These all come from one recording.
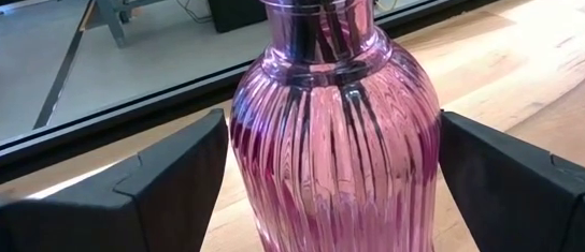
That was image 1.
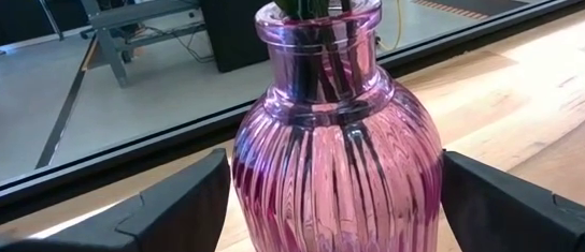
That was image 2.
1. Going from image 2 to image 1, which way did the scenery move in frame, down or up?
up
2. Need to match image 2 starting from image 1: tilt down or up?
up
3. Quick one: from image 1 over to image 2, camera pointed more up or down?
up
